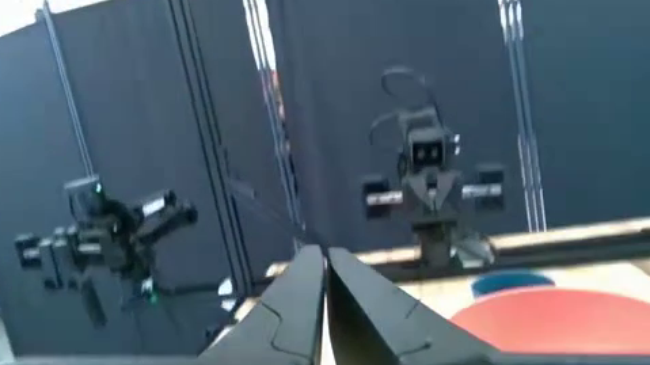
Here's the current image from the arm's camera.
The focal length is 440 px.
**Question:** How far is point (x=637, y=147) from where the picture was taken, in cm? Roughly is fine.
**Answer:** 151 cm

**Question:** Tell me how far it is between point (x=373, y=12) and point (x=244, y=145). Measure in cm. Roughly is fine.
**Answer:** 72 cm

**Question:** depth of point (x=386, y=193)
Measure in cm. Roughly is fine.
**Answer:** 63 cm

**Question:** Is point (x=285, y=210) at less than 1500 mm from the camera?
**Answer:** no

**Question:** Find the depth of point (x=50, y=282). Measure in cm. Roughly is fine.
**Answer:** 81 cm

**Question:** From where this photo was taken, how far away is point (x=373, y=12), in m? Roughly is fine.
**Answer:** 1.64 m

